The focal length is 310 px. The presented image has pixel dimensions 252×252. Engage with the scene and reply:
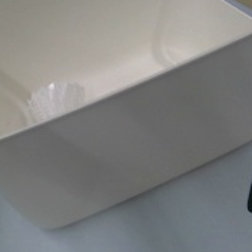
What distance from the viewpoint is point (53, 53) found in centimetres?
33.6

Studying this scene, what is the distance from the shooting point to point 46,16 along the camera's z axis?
305 millimetres

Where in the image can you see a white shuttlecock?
[55, 99]

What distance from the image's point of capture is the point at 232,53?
7.36 inches

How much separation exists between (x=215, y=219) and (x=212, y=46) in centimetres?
18.1

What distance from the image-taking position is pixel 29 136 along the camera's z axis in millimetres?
155

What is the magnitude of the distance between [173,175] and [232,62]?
0.115m

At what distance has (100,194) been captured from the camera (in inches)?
9.51

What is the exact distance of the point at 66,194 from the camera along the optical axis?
22.0 cm

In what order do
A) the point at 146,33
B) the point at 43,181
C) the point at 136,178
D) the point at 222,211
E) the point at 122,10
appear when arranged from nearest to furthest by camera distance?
the point at 43,181 < the point at 136,178 < the point at 222,211 < the point at 122,10 < the point at 146,33

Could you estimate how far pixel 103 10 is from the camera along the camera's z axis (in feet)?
1.098

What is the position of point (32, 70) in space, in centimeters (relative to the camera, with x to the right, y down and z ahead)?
(-10.5, -6.2, 33.6)

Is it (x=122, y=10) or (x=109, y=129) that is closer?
(x=109, y=129)

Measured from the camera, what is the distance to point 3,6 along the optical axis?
27.5 centimetres

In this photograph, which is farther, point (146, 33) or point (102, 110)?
point (146, 33)

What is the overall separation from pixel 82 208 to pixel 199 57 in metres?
0.145

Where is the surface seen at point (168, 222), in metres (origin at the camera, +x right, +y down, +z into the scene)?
(0.033, 0.080, 0.268)

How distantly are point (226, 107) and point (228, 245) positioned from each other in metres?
0.106
